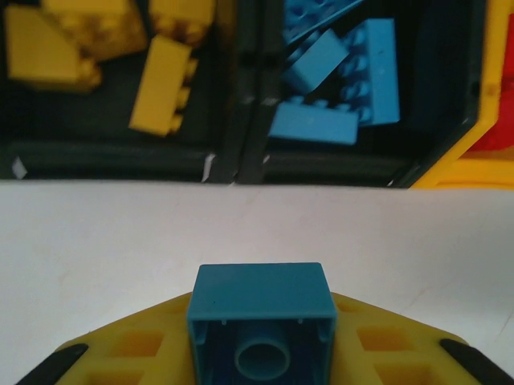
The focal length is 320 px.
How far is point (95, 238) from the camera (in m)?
0.194
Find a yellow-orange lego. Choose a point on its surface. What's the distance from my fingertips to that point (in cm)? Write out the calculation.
Where the fingertips would meet: pixel (262, 309), depth ≈ 9.4 cm
Yellow-orange lego: pixel (163, 94), depth ≈ 16.6 cm
Forward = object depth − fingertip depth = 16.6 − 9.4 = 7.2 cm
Right of the fingertips ≈ -5.1 cm
Down from the fingertips ≈ -8.6 cm
Straight-line distance = √(forward² + right² + down²) = √(7.2² + (-5.1)² + (-8.6)²) = 12.3 cm
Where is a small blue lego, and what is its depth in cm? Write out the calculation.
Pixel: (322, 52)
Edges: (291, 84), (336, 37)
Span in pixels = √((336 − 291)² + (84 − 37)²) = 65 px
Physical span ≈ 3.8 cm
Depth = focal length × physical span ÷ span in pixels = 320 × 3.8 ÷ 65 = 18.7 cm
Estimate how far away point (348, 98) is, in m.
0.214
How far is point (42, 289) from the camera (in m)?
0.189
